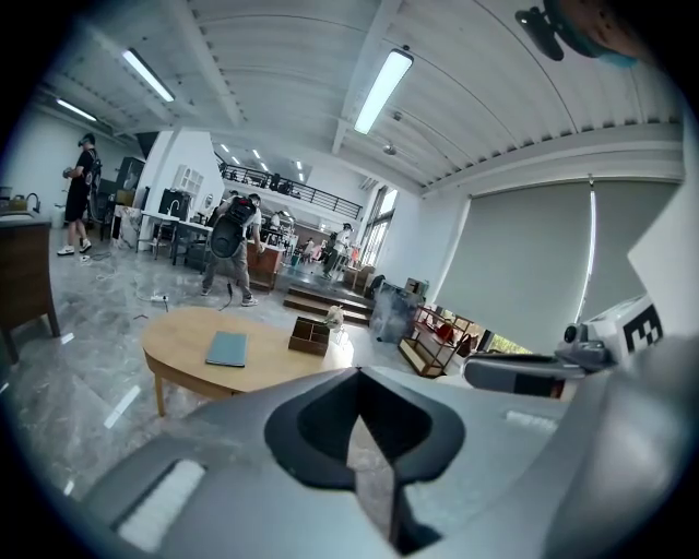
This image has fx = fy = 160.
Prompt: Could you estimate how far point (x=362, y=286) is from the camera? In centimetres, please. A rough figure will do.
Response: Its depth is about 430cm.

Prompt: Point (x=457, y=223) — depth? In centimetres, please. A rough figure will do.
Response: About 212cm from the camera.

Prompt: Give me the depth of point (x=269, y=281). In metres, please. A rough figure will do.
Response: Its depth is about 2.52m.

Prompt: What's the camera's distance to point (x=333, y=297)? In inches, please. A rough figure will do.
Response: Point (x=333, y=297) sits about 118in away.

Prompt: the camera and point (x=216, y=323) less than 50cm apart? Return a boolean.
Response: false

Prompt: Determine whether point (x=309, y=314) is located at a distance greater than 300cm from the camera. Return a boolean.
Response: false

